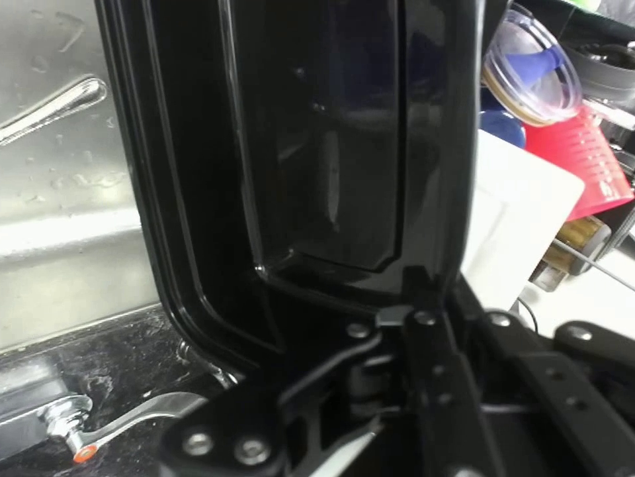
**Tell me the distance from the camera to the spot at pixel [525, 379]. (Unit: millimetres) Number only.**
95

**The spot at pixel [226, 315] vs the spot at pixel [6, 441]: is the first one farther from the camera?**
No.

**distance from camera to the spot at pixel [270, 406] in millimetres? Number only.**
94

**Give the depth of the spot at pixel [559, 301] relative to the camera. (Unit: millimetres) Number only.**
1039

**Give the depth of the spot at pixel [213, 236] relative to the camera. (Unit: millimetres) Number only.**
222

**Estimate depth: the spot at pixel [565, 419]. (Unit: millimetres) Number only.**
82

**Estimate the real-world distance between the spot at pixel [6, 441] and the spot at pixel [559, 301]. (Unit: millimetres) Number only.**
1004

